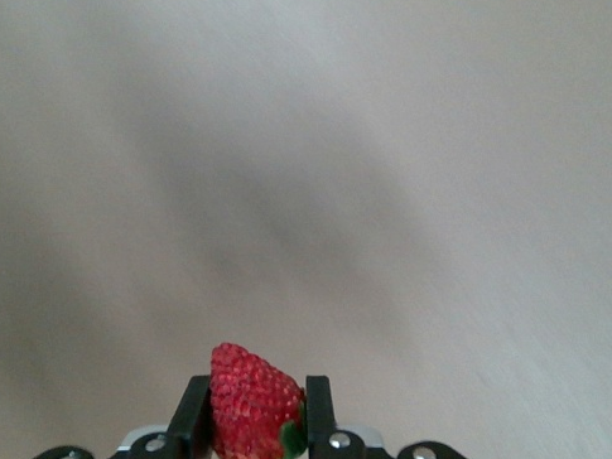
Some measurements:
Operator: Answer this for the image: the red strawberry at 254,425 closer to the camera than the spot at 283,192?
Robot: yes
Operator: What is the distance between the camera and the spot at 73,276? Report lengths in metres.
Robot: approx. 0.28 m
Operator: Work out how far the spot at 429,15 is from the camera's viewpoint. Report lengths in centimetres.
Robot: approx. 25 cm
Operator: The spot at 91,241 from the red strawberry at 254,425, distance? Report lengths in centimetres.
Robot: approx. 19 cm
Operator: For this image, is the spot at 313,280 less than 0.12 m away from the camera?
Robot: no
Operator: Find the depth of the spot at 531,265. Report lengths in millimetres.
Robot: approx. 233 mm
